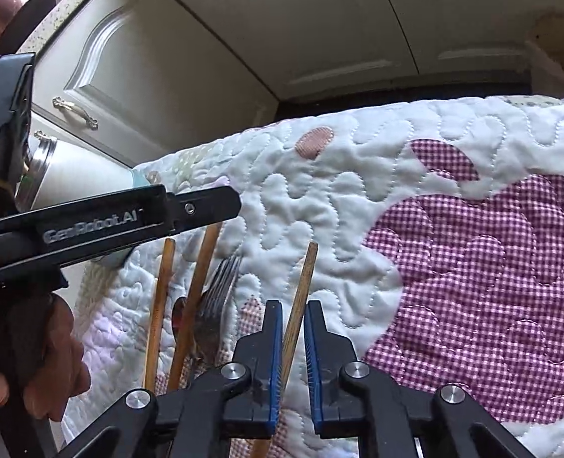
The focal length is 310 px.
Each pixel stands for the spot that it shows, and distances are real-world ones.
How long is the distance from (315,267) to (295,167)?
0.06 metres

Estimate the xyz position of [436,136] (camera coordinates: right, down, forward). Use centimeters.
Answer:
(7.7, -4.6, 13.6)

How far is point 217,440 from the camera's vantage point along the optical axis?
0.06 m

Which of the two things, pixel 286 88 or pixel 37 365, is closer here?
pixel 37 365

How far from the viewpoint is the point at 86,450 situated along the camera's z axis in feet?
0.14

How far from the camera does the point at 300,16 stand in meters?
0.61

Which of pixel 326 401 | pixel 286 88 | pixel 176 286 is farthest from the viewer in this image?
pixel 286 88

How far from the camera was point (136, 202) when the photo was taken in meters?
0.10

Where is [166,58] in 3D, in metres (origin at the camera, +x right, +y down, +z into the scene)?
(-0.271, -0.401, 0.607)

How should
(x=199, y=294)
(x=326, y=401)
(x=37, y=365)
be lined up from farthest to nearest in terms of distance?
1. (x=199, y=294)
2. (x=37, y=365)
3. (x=326, y=401)

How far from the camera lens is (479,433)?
0.05 meters

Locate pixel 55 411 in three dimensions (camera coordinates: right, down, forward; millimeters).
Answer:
(-107, 85, 96)

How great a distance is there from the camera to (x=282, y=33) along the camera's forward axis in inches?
26.90

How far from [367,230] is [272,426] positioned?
0.11m

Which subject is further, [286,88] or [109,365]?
[286,88]

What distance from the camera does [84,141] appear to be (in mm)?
475

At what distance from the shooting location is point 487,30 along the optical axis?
0.47 meters

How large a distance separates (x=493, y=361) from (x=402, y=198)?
87 millimetres

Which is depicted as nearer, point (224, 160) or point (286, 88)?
point (224, 160)

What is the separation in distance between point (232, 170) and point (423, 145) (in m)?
0.13

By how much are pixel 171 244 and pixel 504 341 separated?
223mm

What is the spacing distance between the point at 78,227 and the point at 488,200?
16.2cm

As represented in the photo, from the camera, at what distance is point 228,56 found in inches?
30.11
